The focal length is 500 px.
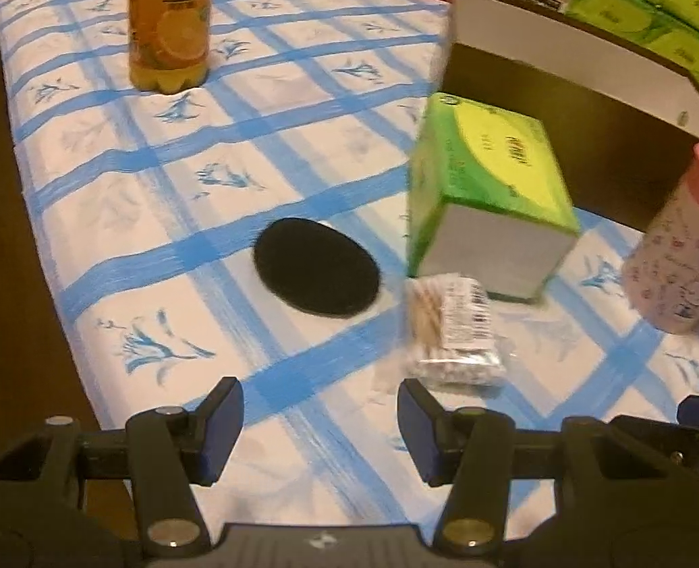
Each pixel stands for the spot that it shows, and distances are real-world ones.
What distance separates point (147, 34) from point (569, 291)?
0.438 m

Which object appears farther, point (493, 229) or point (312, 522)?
point (493, 229)

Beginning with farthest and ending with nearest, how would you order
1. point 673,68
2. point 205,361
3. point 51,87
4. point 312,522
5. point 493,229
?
point 673,68 > point 51,87 > point 493,229 > point 205,361 > point 312,522

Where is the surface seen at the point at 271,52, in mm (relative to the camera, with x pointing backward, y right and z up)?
(-536, -88, 268)

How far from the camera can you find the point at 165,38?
413 millimetres

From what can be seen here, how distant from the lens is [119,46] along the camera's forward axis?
1.655ft

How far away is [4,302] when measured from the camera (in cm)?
84.2

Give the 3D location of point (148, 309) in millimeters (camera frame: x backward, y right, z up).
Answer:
(-291, -123, -16)

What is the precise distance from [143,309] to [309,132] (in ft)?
0.764

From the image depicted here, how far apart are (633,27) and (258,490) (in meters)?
0.775

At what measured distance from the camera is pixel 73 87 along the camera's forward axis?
1.431 ft

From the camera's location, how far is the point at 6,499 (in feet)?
0.190

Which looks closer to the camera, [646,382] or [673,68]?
[646,382]

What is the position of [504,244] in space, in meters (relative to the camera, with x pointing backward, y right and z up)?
(-0.311, 0.099, 0.025)

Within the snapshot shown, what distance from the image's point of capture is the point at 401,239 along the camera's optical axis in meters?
0.372

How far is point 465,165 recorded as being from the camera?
12.05 inches

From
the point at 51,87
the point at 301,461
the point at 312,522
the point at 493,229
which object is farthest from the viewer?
the point at 51,87

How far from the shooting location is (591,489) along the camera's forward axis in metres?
0.069

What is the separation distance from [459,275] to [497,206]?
0.200 ft

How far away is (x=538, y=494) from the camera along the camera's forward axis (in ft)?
0.850

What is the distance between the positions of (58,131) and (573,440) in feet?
1.506

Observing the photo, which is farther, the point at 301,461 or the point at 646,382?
the point at 646,382

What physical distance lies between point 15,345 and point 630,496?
996mm
